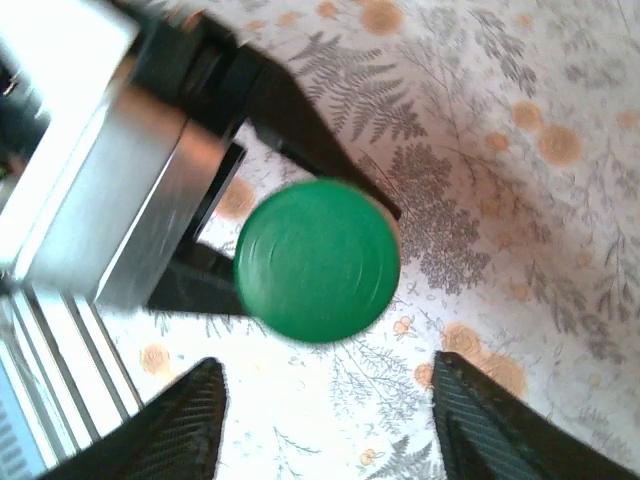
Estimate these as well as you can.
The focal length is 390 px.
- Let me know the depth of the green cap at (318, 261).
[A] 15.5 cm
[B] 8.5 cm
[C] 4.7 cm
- B
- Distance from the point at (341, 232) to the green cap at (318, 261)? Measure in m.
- 0.008 m
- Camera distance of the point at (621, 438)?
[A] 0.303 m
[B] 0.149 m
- A
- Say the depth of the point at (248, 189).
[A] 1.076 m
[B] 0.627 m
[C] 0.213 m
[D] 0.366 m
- D
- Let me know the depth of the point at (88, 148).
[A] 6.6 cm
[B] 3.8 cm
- A
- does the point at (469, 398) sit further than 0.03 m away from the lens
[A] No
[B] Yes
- B
